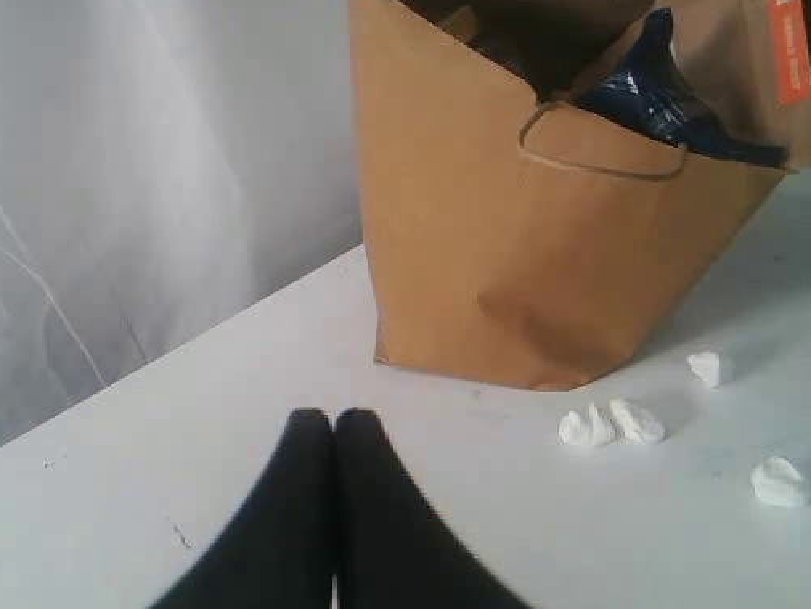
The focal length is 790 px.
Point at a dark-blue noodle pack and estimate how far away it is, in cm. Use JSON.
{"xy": [652, 89], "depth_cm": 39.2}
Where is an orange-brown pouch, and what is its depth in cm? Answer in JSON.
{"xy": [760, 50], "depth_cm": 40.0}
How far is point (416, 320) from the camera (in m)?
0.543
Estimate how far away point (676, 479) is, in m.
0.405
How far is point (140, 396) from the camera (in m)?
0.715
